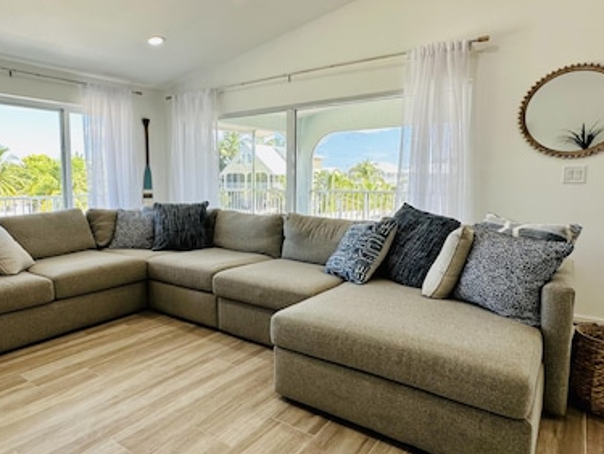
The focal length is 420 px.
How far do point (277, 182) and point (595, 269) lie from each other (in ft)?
9.35

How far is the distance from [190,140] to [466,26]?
2.94 meters

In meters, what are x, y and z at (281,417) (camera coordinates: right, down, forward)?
(-0.12, 0.89, 1.99)

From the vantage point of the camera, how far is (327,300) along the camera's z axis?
227 cm

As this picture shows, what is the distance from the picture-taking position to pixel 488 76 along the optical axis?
3336 mm

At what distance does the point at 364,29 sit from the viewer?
373cm

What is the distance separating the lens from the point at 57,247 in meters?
3.29

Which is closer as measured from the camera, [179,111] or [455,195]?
[455,195]

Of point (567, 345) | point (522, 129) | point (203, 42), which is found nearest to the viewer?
point (567, 345)

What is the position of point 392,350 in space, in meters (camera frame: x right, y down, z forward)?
(0.34, 0.50, 1.79)

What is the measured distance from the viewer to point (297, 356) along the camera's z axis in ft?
6.76

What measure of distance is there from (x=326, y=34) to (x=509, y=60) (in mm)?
1526

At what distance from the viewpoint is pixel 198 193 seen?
483 centimetres

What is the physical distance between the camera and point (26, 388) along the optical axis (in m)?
2.06

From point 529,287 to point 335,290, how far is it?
0.91 m

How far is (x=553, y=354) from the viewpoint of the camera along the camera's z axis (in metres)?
2.04

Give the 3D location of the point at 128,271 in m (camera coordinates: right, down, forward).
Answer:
(-1.39, 0.35, 3.16)

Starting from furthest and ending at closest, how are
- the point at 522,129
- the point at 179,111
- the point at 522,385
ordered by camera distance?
1. the point at 179,111
2. the point at 522,129
3. the point at 522,385

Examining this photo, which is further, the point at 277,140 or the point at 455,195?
the point at 277,140

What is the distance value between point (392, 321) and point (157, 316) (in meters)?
2.08

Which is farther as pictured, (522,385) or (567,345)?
(567,345)

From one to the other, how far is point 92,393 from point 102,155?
3014 mm

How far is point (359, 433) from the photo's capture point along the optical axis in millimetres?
1945
